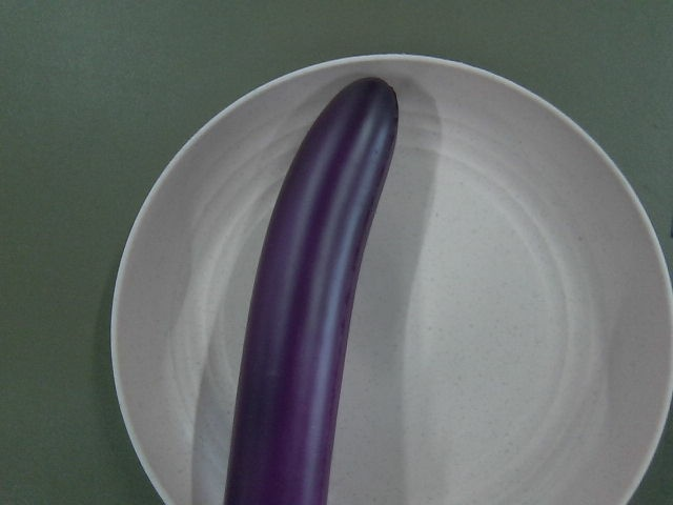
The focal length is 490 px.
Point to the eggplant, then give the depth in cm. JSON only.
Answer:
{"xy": [317, 316], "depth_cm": 18.5}

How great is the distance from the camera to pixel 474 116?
220mm

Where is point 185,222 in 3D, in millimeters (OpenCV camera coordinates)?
(-68, -15, 220)

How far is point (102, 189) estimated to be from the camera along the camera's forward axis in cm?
24.4

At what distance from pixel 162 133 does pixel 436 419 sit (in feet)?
0.623

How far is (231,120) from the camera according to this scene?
0.697ft

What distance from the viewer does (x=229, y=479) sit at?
18.0 cm

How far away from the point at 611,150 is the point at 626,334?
8.6cm

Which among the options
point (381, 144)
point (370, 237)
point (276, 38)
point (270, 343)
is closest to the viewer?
point (270, 343)

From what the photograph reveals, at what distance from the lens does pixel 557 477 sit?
0.658 ft

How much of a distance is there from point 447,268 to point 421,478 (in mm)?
92

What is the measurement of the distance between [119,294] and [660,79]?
26.6cm

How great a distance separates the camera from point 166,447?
0.671ft

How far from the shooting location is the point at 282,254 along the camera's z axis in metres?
0.192

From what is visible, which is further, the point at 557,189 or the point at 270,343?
the point at 557,189

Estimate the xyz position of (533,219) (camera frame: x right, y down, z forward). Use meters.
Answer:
(0.089, -0.016, 0.221)

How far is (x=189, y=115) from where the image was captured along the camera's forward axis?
24.6cm

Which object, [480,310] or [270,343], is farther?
[480,310]
